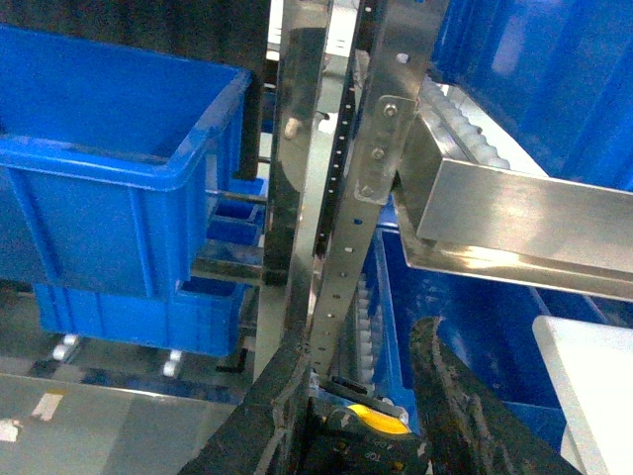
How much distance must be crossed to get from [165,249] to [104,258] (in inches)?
2.60

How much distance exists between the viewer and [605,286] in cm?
35.0

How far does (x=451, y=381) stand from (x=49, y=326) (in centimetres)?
95.9

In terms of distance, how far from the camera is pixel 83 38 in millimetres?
597

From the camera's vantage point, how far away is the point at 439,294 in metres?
1.01

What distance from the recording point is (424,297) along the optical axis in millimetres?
997

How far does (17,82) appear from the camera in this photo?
62.0 cm

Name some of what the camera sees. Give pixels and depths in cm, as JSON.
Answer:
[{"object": "slanted steel post", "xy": [351, 208], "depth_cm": 49.8}]

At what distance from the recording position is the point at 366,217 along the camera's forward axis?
50.9 cm

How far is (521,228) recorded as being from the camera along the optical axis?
0.33 meters

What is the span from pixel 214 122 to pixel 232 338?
1.777 ft

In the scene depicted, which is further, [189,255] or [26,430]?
[26,430]

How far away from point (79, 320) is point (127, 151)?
37.5cm

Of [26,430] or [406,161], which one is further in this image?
[26,430]

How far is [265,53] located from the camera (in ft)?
1.98

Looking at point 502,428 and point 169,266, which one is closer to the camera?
point 502,428

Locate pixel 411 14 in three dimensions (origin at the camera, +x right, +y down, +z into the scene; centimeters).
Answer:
(7.8, -20.2, 35.0)

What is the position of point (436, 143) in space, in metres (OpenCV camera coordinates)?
(0.091, -0.080, 0.320)
